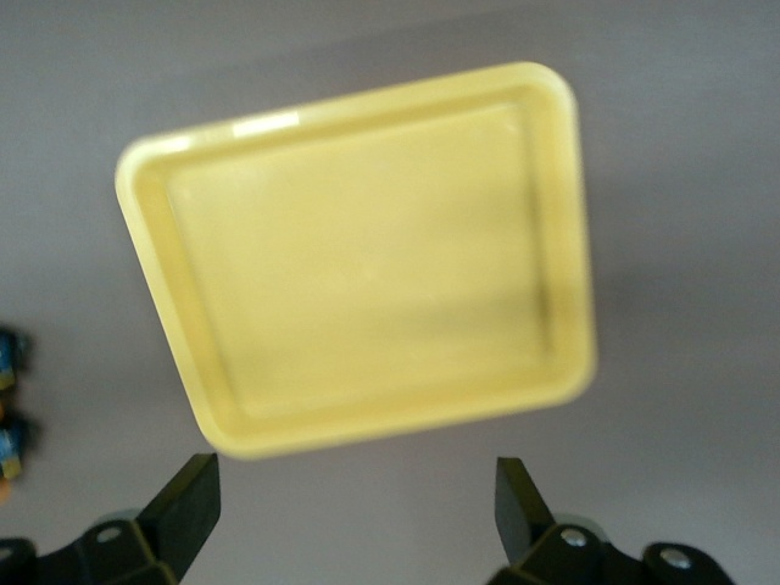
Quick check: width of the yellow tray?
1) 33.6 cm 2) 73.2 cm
1
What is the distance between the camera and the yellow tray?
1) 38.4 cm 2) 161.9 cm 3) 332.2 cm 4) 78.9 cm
1
